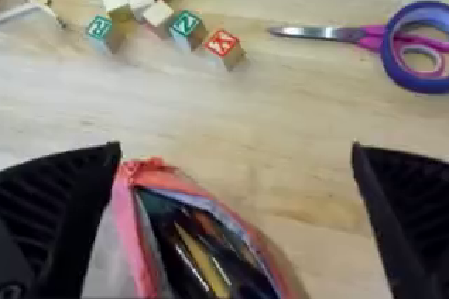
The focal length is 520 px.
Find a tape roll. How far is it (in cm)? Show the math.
Pixel: (432, 14)
Edges: (419, 93), (441, 4)
Size in the image = √((441 − 419)² + (93 − 4)²) = 92 px
Physical size ≈ 9.8 cm
Depth = focal length × physical size ÷ size in the image = 520 × 9.8 ÷ 92 = 55.4 cm
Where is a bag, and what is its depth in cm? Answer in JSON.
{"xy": [198, 251], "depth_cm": 47.0}
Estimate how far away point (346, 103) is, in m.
0.551
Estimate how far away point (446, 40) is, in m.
0.559
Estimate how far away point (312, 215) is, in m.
0.503
